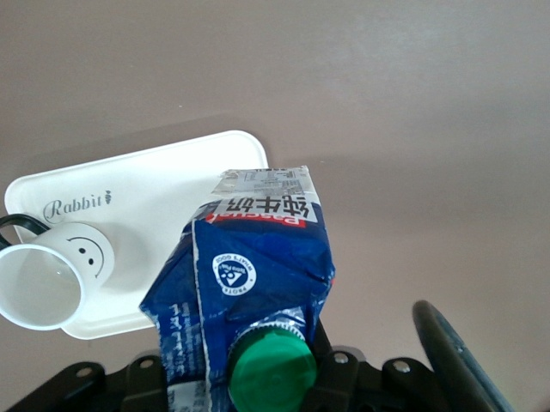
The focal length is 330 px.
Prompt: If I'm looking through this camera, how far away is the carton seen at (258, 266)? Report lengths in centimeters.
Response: roughly 12.2 centimeters

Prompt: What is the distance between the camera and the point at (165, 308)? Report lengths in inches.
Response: roughly 4.3 inches

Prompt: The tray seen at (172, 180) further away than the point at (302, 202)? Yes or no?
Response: yes

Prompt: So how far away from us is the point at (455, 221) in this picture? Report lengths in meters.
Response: roughly 0.425 meters

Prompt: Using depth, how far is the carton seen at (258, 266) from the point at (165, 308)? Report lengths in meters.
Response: roughly 0.035 meters

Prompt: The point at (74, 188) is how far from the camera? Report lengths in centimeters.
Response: roughly 38.7 centimeters

